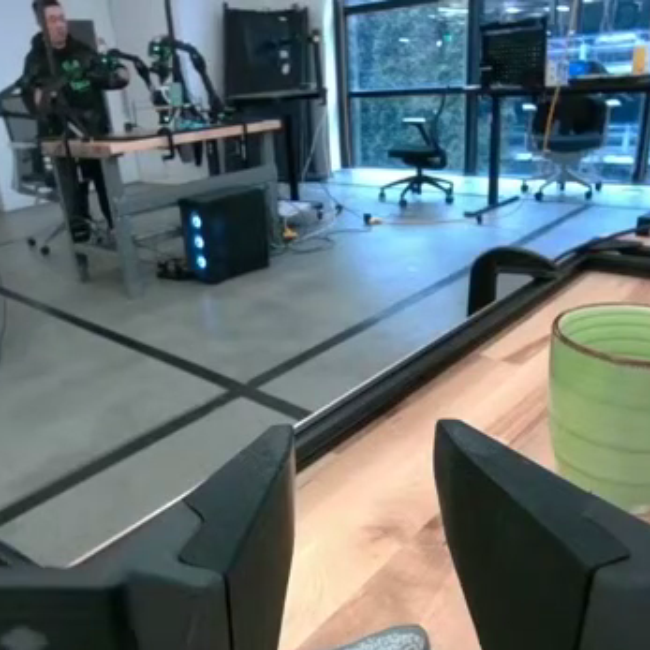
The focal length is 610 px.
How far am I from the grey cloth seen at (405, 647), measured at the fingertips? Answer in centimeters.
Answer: 18.5cm.
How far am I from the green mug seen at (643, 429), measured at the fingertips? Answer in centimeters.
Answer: 26.3cm.
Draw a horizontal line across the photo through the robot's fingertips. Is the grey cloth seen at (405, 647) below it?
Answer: Yes.
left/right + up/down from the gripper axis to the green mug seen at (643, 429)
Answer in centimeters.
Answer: 16.4cm to the right; 9.4cm down.
